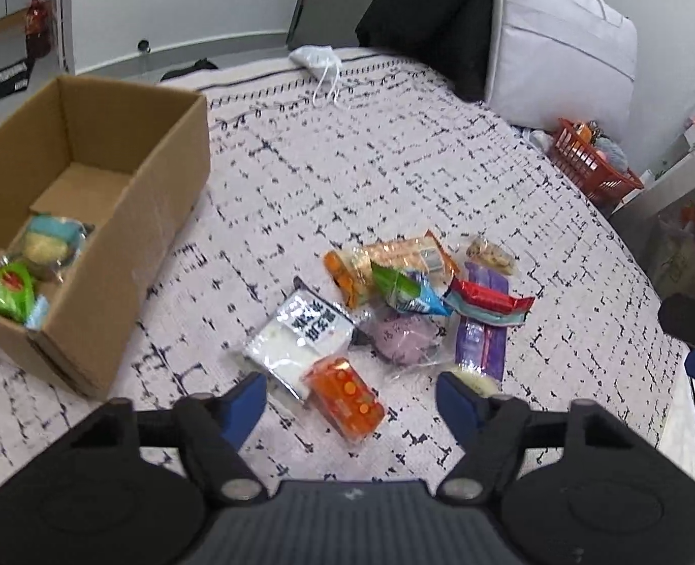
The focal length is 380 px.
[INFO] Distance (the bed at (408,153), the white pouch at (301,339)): 27.3 cm
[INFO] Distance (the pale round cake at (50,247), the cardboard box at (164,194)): 10.3 cm
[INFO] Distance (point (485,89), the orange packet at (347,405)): 53.3 cm
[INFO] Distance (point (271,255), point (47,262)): 17.7 cm
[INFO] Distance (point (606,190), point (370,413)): 55.9 cm
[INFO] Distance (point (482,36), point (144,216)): 54.4 cm
